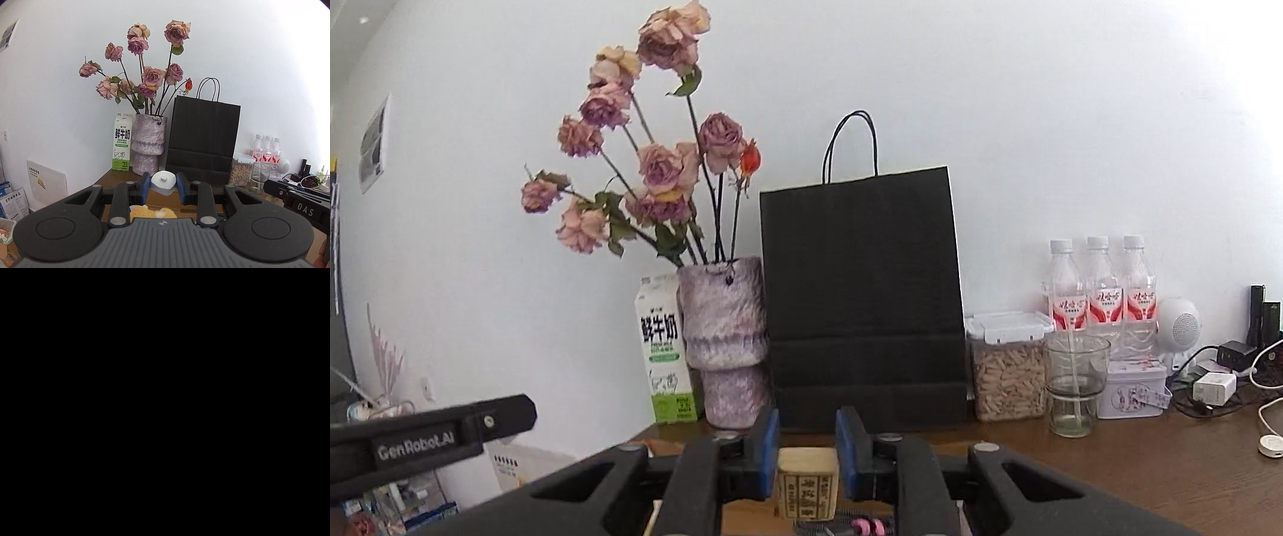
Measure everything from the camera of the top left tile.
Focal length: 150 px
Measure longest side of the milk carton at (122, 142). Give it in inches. 9.3
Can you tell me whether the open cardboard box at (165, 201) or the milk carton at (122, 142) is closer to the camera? open cardboard box
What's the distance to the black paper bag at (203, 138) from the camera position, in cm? 56.6
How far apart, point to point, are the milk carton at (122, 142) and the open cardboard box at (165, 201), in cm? 31.4
